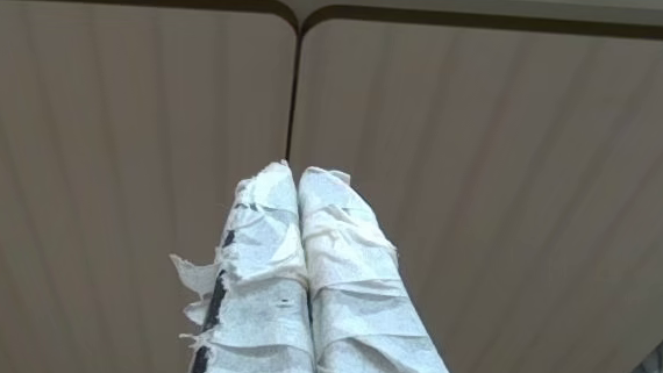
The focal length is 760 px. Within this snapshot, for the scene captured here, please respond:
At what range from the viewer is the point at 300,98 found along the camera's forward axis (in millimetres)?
572

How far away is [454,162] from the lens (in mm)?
624

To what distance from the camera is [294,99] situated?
1.879 feet

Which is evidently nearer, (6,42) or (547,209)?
(6,42)

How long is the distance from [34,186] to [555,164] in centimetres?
44.4

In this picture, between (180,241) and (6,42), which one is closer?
(6,42)

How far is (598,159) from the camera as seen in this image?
2.030ft

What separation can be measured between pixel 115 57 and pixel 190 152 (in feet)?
0.368

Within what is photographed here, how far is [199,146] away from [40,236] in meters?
0.221

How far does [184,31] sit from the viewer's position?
1.706 ft

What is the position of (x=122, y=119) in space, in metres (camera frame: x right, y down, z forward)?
(-0.166, -0.053, 0.585)

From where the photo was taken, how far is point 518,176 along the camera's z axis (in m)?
0.639

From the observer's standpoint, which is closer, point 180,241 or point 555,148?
point 555,148

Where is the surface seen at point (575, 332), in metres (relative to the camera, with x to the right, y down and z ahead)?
(0.259, 0.159, 0.839)

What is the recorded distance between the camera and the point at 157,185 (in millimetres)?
651

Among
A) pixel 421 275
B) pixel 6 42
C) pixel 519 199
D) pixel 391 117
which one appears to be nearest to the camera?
pixel 6 42

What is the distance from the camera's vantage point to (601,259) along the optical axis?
2.387ft

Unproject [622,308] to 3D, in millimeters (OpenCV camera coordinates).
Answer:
(290, 125, 792)

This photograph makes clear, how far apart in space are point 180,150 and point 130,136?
4.2 cm

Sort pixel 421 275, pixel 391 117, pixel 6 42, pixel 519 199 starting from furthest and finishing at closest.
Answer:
pixel 421 275 > pixel 519 199 > pixel 391 117 > pixel 6 42

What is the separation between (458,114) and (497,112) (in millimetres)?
27

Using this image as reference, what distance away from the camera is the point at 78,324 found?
2.812ft

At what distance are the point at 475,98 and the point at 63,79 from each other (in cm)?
30.5
